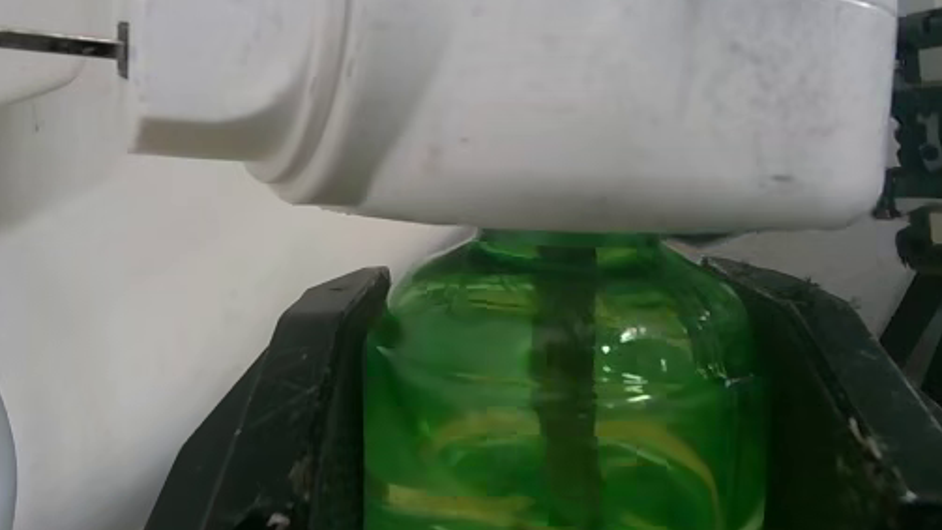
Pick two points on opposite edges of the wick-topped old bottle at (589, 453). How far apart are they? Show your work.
Actual size ≈ 4.0 cm
Opposite edges: (366, 453), (765, 453)
Size in pixels = 765 - 366 = 399 px
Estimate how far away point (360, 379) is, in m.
0.08
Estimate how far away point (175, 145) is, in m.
0.06
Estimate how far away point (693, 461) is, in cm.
6.9
